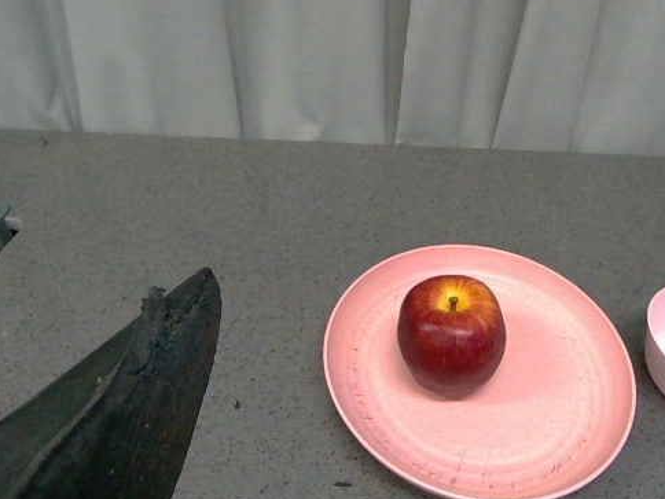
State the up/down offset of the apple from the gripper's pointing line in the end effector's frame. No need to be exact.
199 mm down.

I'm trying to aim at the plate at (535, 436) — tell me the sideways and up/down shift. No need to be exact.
91 mm to the right, 272 mm down.

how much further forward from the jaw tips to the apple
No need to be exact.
190 mm.

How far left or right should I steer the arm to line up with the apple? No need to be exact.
30 mm to the right.

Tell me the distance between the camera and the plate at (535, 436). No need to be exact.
376 mm.

